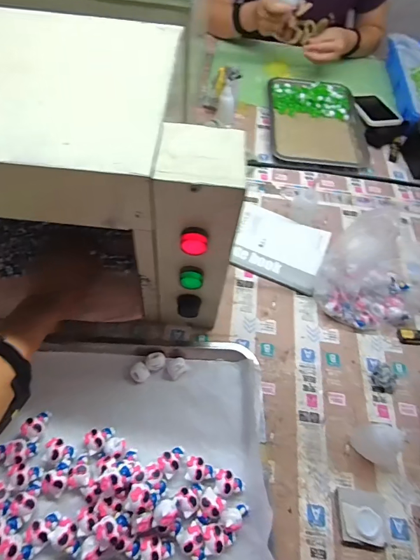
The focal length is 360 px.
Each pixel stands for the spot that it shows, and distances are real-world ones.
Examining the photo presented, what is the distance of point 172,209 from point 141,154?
5.5 cm

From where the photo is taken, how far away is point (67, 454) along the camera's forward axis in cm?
41.4

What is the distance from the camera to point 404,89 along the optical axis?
0.808 m

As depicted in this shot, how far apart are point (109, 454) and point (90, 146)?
1.081ft

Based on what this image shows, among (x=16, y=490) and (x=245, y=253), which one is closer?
(x=16, y=490)

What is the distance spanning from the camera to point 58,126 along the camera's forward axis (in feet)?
1.040

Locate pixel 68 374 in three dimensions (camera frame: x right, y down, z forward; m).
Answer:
(-0.183, 0.121, 0.463)

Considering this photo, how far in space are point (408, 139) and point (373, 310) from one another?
406 mm

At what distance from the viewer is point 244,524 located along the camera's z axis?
40.3 centimetres

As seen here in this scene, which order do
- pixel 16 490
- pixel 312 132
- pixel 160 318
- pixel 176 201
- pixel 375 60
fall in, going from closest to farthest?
1. pixel 176 201
2. pixel 16 490
3. pixel 160 318
4. pixel 312 132
5. pixel 375 60

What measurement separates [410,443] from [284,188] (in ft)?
1.542

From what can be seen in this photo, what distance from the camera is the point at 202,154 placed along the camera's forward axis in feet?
1.038

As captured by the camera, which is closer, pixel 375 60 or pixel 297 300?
pixel 297 300

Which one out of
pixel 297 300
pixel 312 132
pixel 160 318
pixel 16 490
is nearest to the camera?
pixel 16 490

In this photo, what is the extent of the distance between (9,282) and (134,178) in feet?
1.083

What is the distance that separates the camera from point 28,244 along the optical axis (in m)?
0.552

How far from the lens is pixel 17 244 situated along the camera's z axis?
1.807ft

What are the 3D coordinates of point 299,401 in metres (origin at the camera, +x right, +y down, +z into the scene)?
(0.118, 0.160, 0.489)

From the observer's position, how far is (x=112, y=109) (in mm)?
340

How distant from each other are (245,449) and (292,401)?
0.295 feet

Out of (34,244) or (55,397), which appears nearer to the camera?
(55,397)

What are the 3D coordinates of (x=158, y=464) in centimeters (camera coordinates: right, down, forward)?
(-6.0, 20.9, 41.8)

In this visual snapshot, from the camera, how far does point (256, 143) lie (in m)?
0.764
